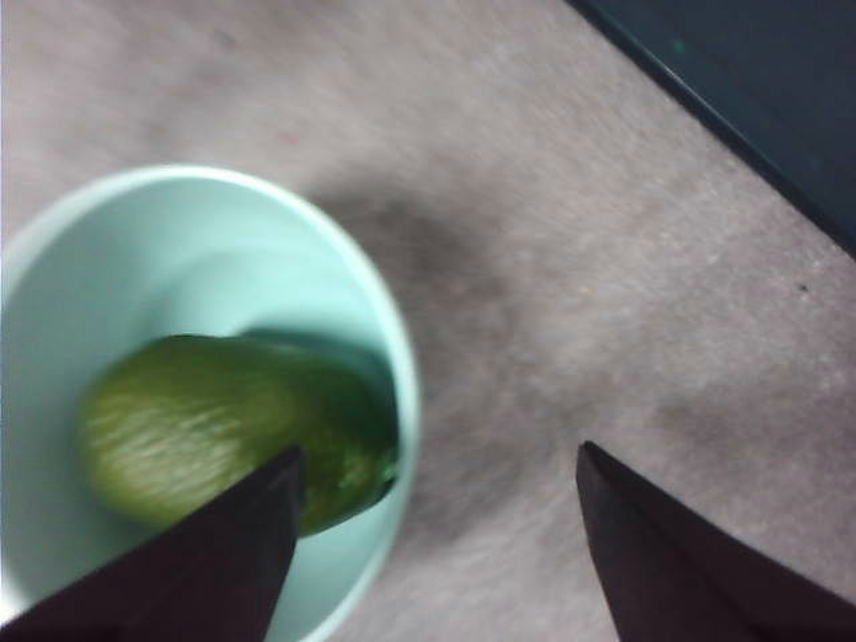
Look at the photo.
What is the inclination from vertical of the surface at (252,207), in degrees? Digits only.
14
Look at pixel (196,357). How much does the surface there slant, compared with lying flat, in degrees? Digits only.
51
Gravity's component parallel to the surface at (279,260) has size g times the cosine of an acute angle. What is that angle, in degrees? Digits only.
39
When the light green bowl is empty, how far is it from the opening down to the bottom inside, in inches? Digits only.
1.9
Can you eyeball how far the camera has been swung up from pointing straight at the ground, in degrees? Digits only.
14
